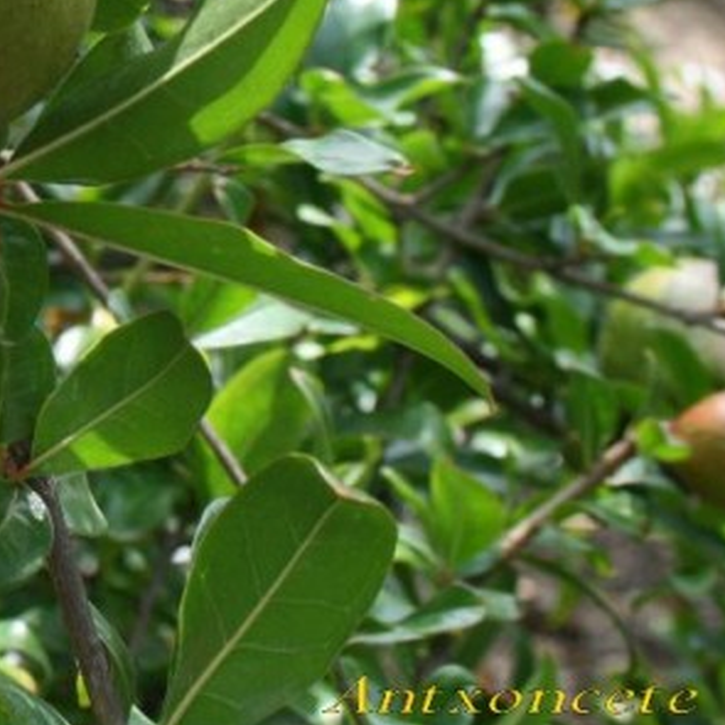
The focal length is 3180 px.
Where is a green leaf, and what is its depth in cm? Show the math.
Pixel: (251, 271)
Opposite edges: (11, 207), (487, 384)
Size in the image = √((487 − 11)² + (384 − 207)²) = 508 px
True size ≈ 6.2 cm
Depth = focal length × true size / size in the image = 3180 × 6.2 / 508 = 38.8 cm
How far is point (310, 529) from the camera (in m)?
0.395
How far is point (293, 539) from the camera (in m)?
0.395
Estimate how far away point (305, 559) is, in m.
0.396
